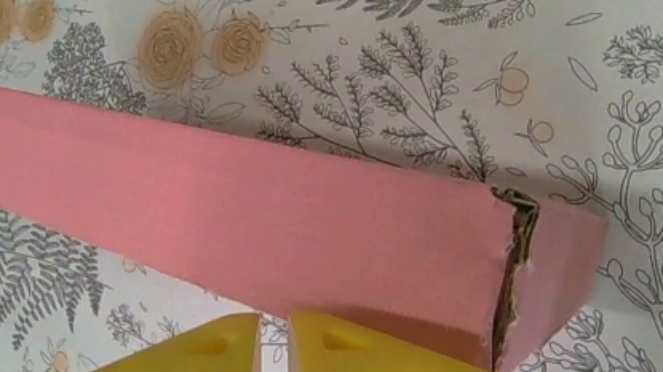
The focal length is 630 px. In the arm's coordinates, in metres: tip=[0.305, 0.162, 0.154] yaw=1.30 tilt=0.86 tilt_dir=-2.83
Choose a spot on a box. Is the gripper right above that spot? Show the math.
Box: at (198, 201)
Spot straight below the gripper: (496, 290)
Offset right in the image ≈ -0.021 m
Offset up in the image ≈ 0.022 m
Image right, in the arm's axes = (cos(yaw), sin(yaw)) = (cos(1.30), sin(1.30)) = (0.267, 0.964)
Image up, in the arm's axes = (-sin(yaw), cos(yaw)) = (-0.964, 0.267)
Move = offset right * image right + offset up * image up = -0.021 * (0.267, 0.964) + 0.022 * (-0.964, 0.267) = (-0.027, -0.014) m
Target = tip + move = (0.305, 0.162) + (-0.027, -0.014) = (0.278, 0.148) m
Distance to move = sqrt((-0.027)^2 + (-0.014)^2) = 0.030 m
Lined up (within 0.02 m)? 0.030 >= 0.02, so no
